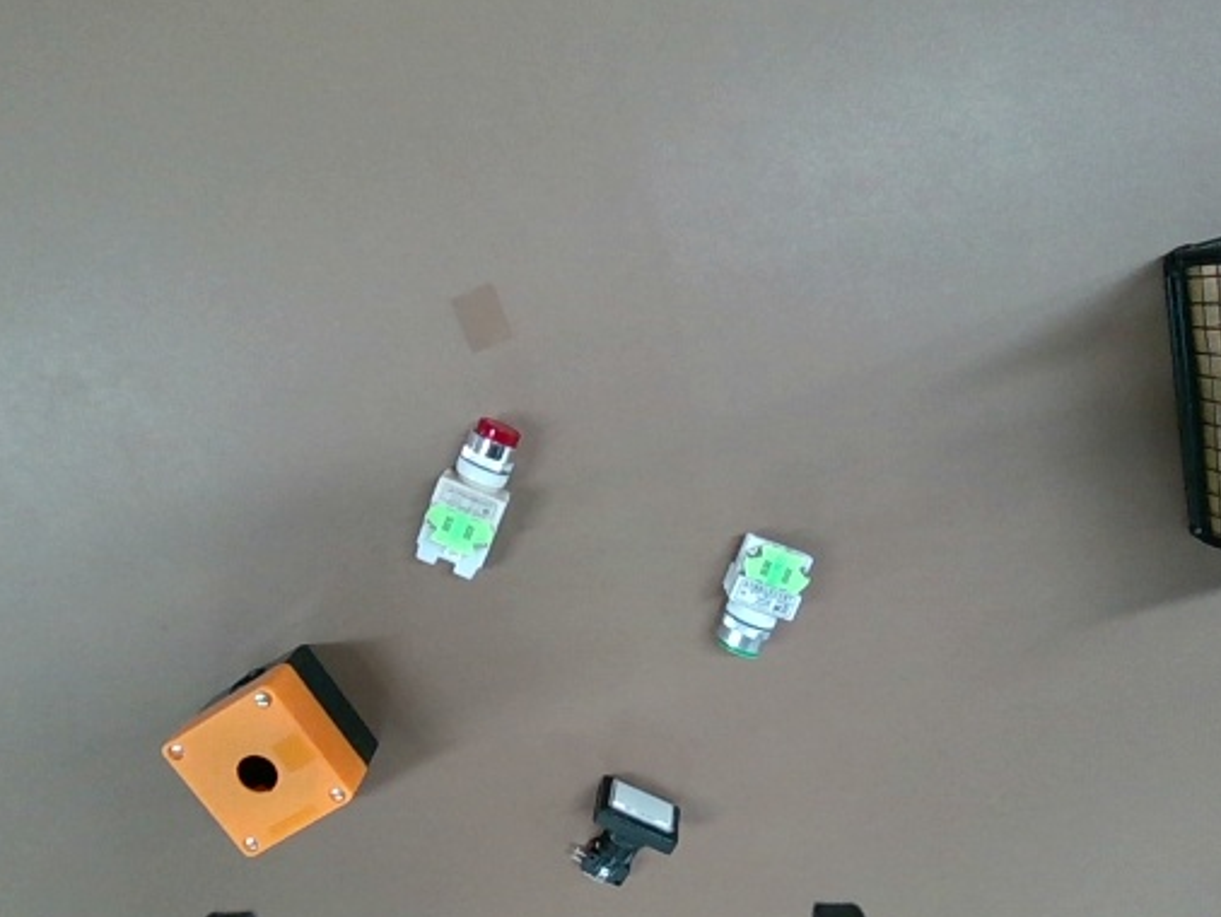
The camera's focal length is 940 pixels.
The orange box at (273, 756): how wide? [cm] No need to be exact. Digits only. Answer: 9
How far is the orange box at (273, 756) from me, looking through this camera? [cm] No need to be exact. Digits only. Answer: 48
